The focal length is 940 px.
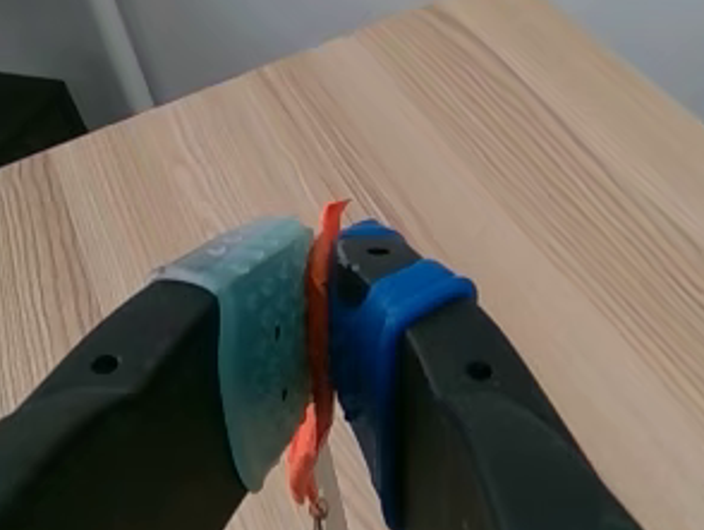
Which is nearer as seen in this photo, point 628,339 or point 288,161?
point 628,339

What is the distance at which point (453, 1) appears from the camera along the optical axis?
2.532 feet

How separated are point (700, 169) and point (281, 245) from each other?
528 mm

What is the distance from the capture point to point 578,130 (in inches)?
24.82

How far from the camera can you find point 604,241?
556 millimetres

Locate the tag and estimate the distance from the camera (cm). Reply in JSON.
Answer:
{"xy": [322, 363], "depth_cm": 12.5}

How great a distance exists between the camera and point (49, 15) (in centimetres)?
131.1

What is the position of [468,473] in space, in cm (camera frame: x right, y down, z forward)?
(1.0, 1.7, 7.7)

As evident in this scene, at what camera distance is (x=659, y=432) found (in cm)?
46.2

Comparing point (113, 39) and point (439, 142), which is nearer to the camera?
point (439, 142)

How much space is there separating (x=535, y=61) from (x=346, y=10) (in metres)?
0.507

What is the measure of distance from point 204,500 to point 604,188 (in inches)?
20.55

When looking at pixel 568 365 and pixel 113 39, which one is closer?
pixel 568 365

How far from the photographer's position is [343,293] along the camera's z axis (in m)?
0.114

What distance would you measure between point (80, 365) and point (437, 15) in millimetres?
711

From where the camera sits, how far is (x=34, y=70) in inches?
55.09

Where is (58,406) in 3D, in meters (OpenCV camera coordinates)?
(-0.025, 0.012, 0.082)

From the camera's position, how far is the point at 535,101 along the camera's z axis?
66.0 centimetres
